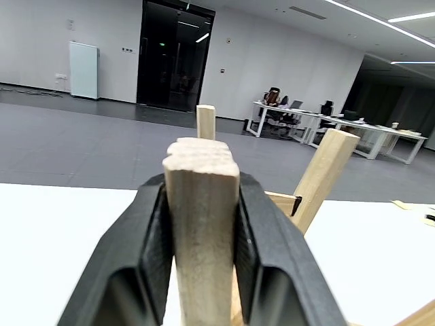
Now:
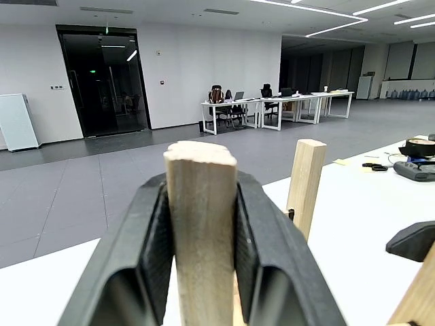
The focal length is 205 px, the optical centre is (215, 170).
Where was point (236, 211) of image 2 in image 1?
on the gripper
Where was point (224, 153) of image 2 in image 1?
moved
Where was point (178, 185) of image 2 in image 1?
moved
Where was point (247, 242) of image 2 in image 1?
on the gripper
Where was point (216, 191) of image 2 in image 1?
moved
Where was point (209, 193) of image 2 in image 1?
moved
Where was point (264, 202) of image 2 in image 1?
on the gripper
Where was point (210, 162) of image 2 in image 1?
moved
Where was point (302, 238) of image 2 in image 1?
on the gripper
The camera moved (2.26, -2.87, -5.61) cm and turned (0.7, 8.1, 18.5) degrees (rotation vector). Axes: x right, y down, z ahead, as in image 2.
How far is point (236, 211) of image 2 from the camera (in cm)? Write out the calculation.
Same point in image 1: it moves with the camera, so can't triangulate
Depth ≈ 7.1 cm
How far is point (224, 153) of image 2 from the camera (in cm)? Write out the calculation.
Same point in image 1: it moved, so can't triangulate
Depth ≈ 7.5 cm
